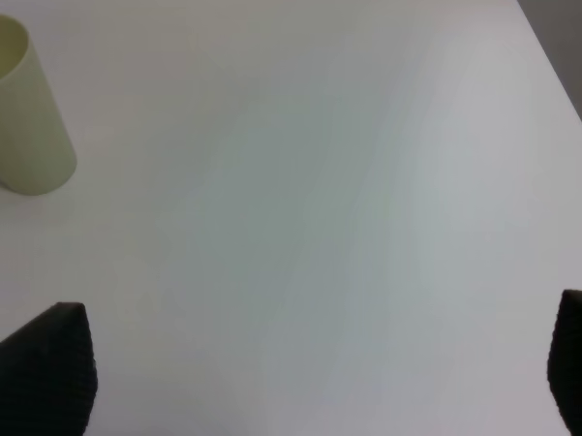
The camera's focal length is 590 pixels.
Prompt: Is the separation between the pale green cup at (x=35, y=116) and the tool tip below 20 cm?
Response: nope

